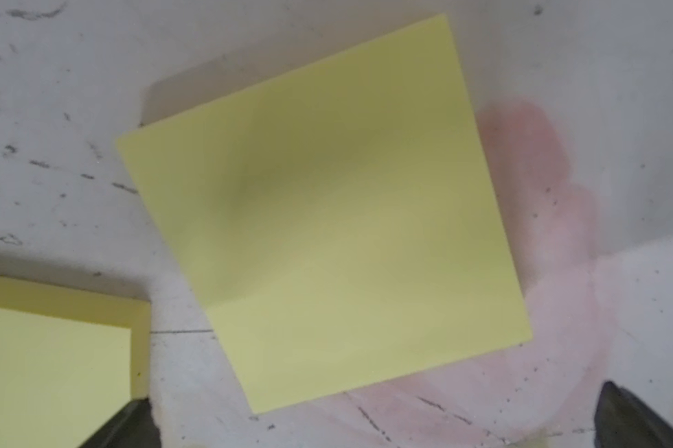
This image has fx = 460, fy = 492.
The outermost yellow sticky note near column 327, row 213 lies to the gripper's left.
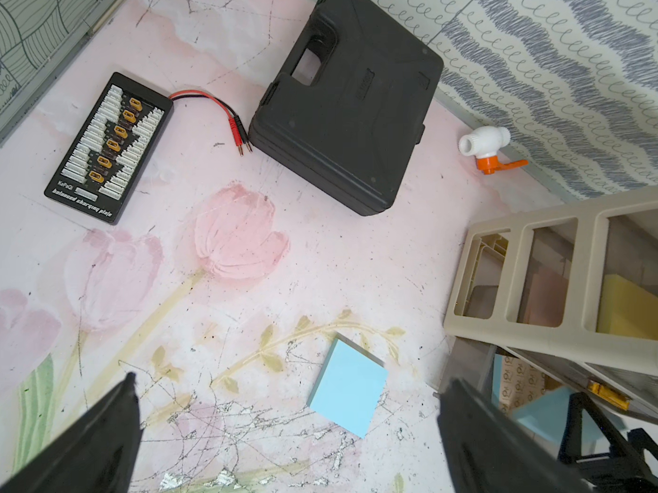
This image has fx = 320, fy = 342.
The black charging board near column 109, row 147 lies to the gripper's left.
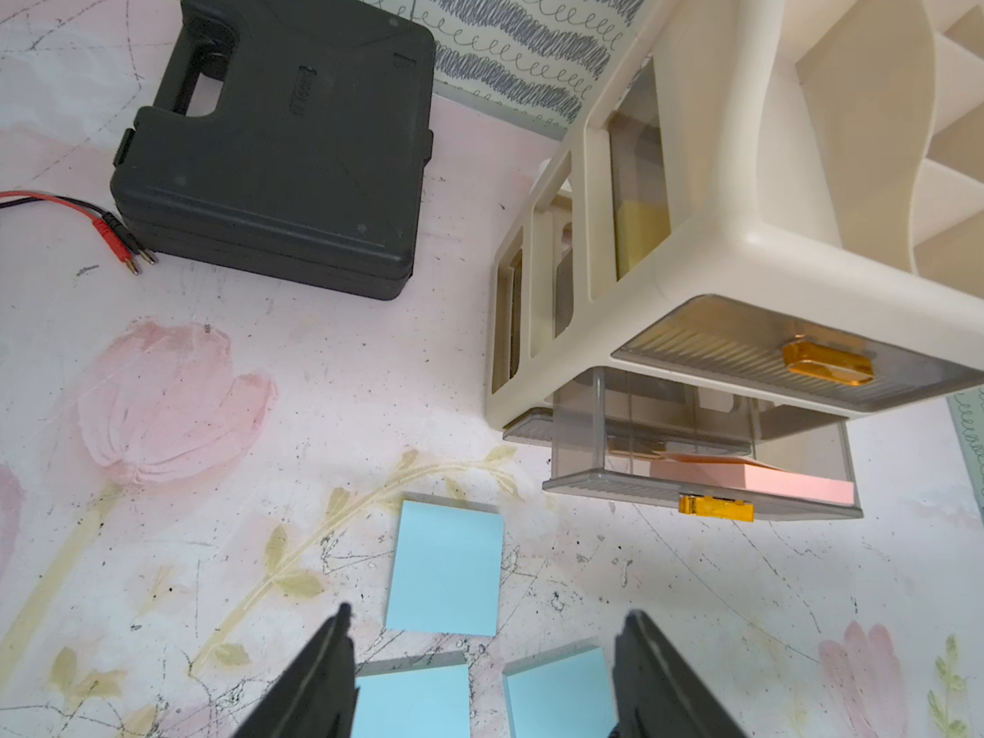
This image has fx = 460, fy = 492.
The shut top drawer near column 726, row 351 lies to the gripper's right.
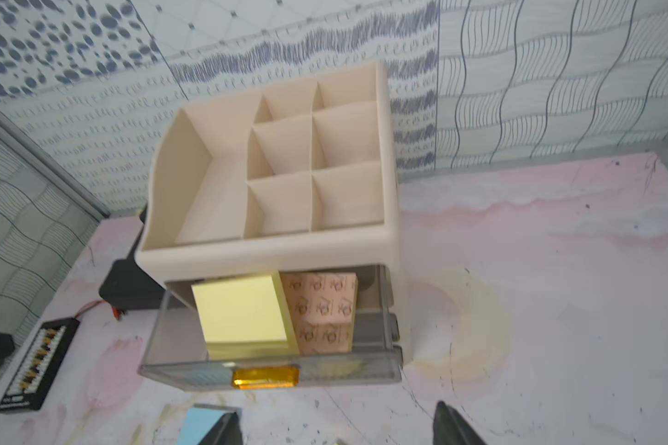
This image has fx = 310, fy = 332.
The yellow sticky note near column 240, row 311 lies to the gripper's left.
